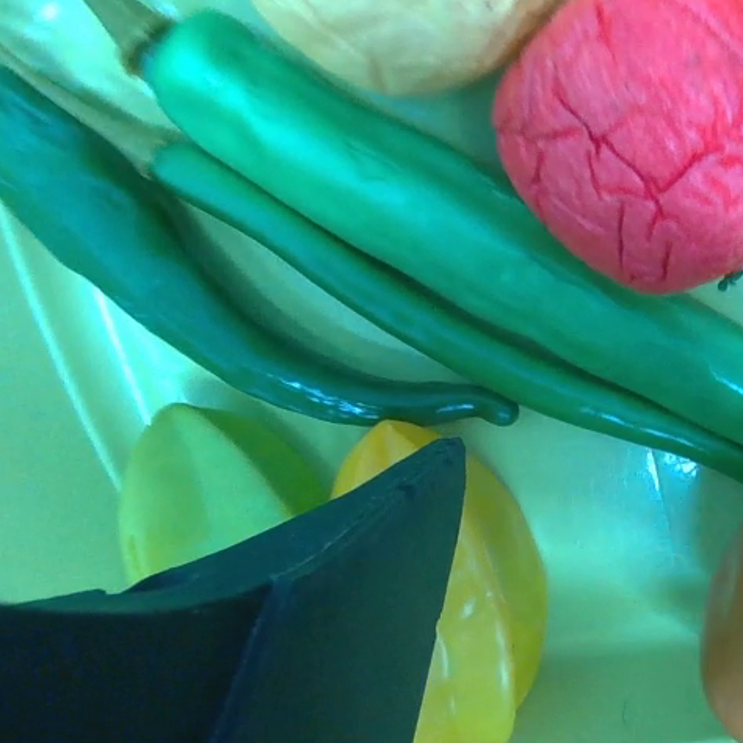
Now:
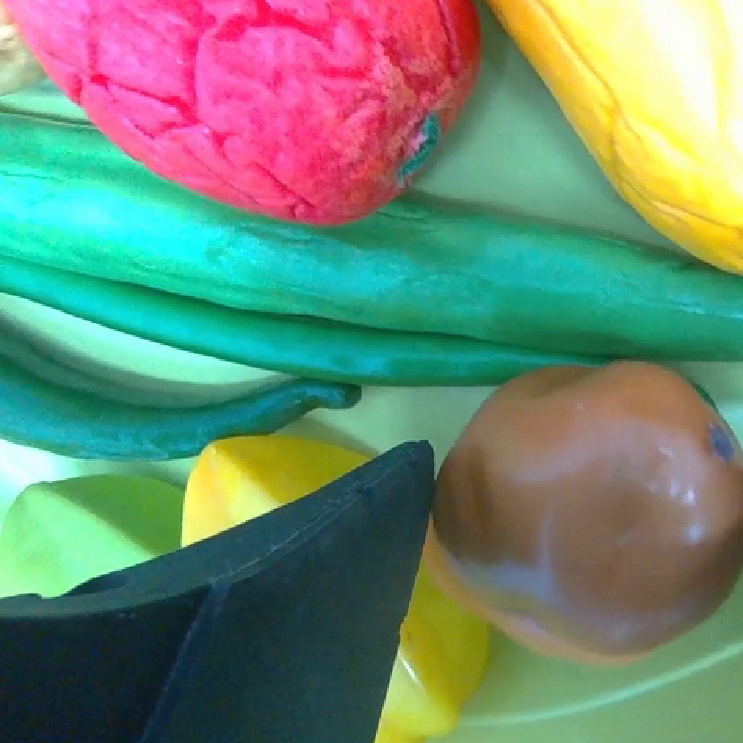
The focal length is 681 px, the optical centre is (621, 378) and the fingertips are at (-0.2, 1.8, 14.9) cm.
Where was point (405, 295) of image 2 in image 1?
[636, 353]
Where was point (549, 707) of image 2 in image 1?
out of view
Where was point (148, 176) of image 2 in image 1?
[476, 192]
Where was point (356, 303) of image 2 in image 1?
[589, 346]
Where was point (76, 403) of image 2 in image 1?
[267, 344]
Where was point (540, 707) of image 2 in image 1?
out of view
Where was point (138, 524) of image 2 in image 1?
[274, 474]
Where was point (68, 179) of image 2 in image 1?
[400, 168]
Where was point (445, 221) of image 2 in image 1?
[689, 309]
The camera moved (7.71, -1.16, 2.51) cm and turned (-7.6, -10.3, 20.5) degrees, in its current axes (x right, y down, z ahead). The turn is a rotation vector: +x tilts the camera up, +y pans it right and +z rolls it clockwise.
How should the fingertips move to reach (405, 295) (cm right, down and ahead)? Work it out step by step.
Match in image 1: (636, 353)
Lens distortion: small
Corrected for the turn = (636, 353) rotated by (7.6, 10.3, -20.5) degrees = (732, 236)
Shift in x = 732 - 405 = 327 px
Pixels from centre = 732 - 621 = 111 px
Depth = (focal length * move right - pixels from centre * move ahead) / shift = (681 * 7.71 - 111 * 2.51) / 327 = (5250.51 - 278.61) / 327 = 4971.9 / 327 = 15.2 cm
Right of the camera = (x - centre x) * depth / focal length = (405 - 621) * 15.2 / 681 = -4.8 cm
Down from the camera = (y - centre y) * depth / focal length = (295 - 378) * 15.2 / 681 = -1.9 cm
Offset = (right, down, depth) - fingertips = (-4.8, -1.9, 15.2) - (-0.2, 1.8, 14.9) = (-4.6, -3.7, 0.3) cm
Between the fingers? no
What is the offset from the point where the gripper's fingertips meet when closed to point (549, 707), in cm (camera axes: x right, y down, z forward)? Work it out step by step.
Match in image 1: out of view, so can't triangulate
Depth ≈ 19.2 cm
Right of the camera = (x - centre x) * depth / focal length = (549 - 621) * 19.2 / 681 = -2.0 cm
Down from the camera = (y - centre y) * depth / focal length = (707 - 378) * 19.2 / 681 = 9.3 cm
Offset = (right, down, depth) - fingertips = (-2.0, 9.3, 19.2) - (-0.2, 1.8, 14.9) = (-1.8, 7.5, 4.3) cm
Between the fingers? no
